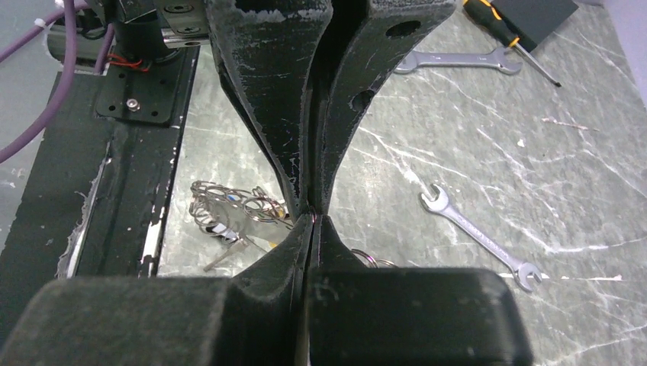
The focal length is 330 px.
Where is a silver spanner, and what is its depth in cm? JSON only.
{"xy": [436, 205], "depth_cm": 38.5}
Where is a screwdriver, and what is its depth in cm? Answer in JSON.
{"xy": [495, 22], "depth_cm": 50.2}
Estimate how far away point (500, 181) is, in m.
0.42
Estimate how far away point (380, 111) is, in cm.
41.8
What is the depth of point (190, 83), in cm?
37.1
